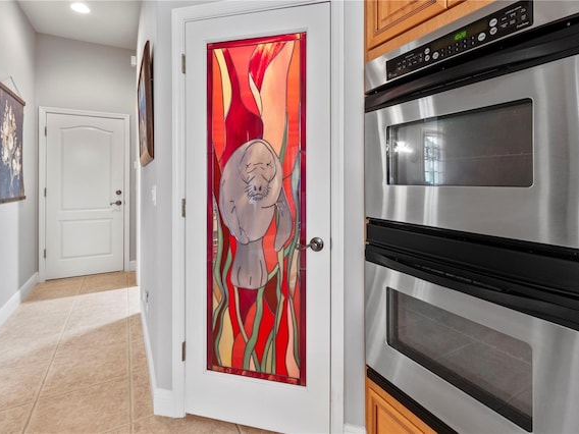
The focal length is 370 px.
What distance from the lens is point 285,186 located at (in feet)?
5.67

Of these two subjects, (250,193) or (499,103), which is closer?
(499,103)

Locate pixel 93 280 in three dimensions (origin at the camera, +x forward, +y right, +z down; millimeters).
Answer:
(4810, -2504, 814)

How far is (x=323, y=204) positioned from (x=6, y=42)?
146 inches

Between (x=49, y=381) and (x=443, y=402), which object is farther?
(x=49, y=381)

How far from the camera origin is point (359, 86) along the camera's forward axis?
1565 mm

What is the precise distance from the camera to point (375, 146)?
4.24 feet

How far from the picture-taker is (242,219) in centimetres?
181

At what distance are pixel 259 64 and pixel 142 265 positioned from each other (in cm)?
229

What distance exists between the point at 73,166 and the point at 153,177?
11.0ft

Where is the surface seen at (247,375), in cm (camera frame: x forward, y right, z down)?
(183, -21, 78)

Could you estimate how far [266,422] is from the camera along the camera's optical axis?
5.86 ft

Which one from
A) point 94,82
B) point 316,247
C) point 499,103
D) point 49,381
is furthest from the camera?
point 94,82

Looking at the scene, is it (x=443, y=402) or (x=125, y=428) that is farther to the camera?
(x=125, y=428)

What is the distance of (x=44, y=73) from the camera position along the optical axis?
4674 mm

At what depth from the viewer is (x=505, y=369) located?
0.90 meters

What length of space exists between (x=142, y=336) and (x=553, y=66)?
312cm

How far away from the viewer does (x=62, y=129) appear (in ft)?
15.9

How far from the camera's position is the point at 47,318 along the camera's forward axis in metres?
3.47

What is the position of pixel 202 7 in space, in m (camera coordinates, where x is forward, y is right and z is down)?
(1.79, -0.42, -1.01)

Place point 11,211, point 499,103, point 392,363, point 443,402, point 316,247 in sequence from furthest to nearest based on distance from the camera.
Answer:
point 11,211 > point 316,247 > point 392,363 > point 443,402 > point 499,103

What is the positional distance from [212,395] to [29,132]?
4.11 m

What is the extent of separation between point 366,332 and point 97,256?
473cm
